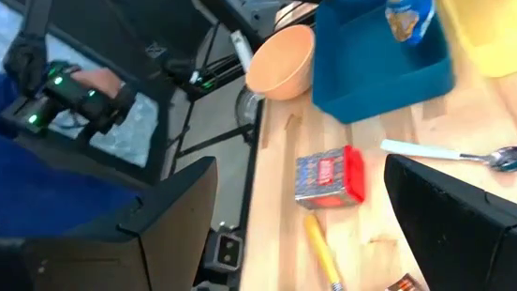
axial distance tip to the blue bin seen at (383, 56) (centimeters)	40.2
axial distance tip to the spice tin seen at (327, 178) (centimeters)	23.4
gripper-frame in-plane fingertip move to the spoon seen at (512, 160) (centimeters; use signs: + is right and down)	[22.1, 8.7]
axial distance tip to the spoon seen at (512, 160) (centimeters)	17.0
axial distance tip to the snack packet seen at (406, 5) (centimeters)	31.0
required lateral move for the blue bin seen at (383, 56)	right
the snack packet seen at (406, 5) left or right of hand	right
